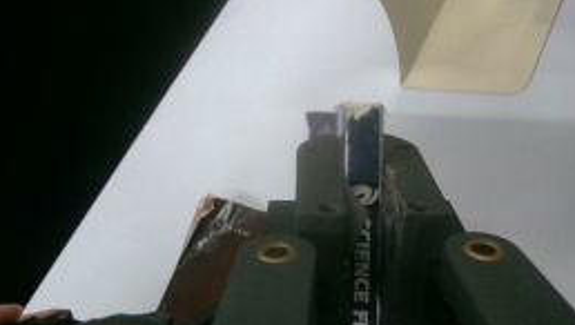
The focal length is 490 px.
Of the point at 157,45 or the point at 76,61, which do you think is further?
the point at 157,45

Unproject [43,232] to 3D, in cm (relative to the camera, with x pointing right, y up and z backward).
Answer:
(-60.3, -17.3, -123.3)

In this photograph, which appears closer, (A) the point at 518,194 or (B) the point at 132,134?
(A) the point at 518,194

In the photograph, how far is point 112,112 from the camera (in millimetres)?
1309

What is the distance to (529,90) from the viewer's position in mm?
270

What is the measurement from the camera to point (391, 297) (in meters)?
0.082

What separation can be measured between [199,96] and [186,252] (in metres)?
0.195

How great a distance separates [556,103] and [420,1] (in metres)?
0.123

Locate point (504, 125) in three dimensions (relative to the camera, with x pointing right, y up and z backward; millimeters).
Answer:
(123, 21, -267)

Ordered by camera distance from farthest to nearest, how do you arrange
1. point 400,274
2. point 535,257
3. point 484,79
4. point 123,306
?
1. point 123,306
2. point 484,79
3. point 535,257
4. point 400,274

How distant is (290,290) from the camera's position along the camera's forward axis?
0.063m

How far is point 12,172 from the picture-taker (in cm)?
116.6

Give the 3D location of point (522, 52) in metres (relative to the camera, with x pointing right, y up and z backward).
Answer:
(0.143, 0.067, -0.285)

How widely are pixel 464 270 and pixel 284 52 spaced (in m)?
0.395

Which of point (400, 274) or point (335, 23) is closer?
point (400, 274)

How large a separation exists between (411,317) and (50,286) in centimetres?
46.6

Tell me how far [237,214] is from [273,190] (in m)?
0.031

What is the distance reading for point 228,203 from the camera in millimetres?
347

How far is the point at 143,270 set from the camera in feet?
1.302

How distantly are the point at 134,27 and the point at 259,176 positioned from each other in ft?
3.574

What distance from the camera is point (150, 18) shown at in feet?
4.415

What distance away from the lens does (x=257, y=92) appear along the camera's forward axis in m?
0.434

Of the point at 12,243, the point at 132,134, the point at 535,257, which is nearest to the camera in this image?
the point at 535,257
